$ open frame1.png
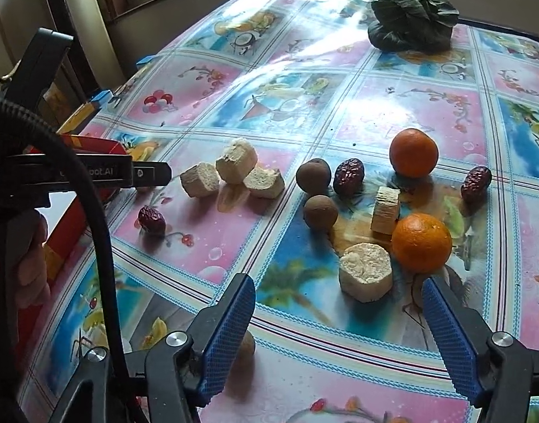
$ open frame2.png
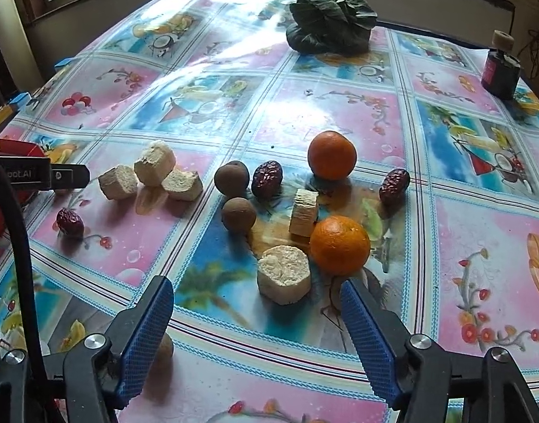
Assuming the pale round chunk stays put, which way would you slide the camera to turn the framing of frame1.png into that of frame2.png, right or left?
right
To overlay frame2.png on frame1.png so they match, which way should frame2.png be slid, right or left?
right
